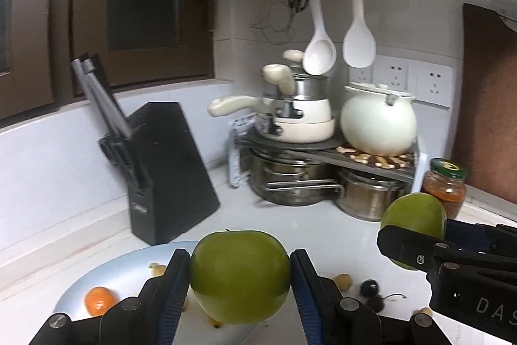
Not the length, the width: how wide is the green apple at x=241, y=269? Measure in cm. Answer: I'd put it at 4.2 centimetres.
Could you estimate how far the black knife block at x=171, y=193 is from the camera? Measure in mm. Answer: I'd estimate 414 millimetres.
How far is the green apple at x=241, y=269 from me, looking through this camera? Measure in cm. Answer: Close to 9.7 centimetres.
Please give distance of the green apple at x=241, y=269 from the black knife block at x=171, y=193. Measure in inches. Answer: 13.3 inches
